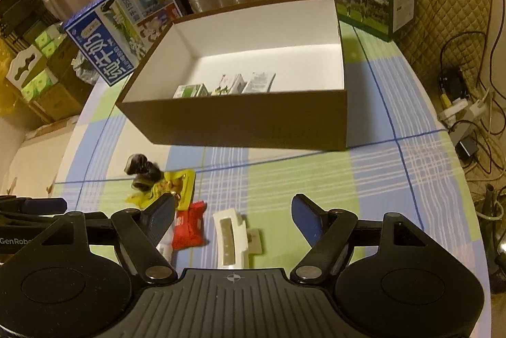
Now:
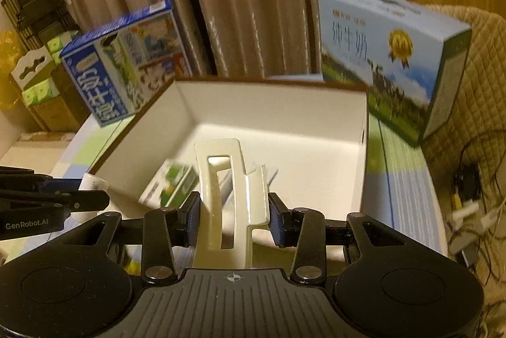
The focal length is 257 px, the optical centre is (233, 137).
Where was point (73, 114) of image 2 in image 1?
[74, 97]
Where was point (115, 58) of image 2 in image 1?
[115, 19]
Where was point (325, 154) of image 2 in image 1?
[313, 55]
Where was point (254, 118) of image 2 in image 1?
[247, 39]
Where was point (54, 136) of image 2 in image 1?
[59, 124]
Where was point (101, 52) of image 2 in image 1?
[102, 17]
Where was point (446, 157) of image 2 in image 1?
[427, 60]
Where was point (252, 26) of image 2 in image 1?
out of view
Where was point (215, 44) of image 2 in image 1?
[195, 6]
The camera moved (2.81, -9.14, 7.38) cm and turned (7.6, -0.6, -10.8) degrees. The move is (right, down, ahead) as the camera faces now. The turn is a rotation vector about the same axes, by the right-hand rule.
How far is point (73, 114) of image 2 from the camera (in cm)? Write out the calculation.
In image 1: (74, 97)
Lens distortion: too large to triangulate
Depth by eye ≈ 110.2 cm
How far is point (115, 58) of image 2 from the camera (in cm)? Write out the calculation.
In image 1: (115, 19)
Lens distortion: too large to triangulate
Depth by eye ≈ 50.3 cm
